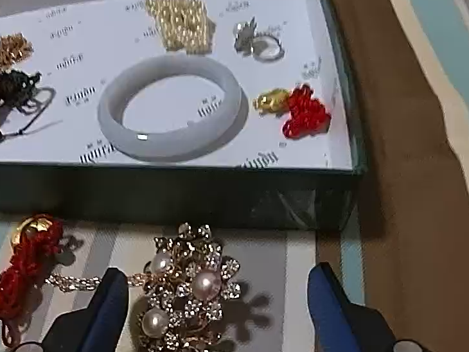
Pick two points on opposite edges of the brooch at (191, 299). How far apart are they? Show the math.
Physical span ≈ 3.3 cm
Opposite edges: (142, 307), (241, 292)
Span in the image = √((241 − 142)² + (307 − 292)²) = 100 px
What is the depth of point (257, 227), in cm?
14.0
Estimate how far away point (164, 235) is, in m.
0.15
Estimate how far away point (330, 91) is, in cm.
17.2
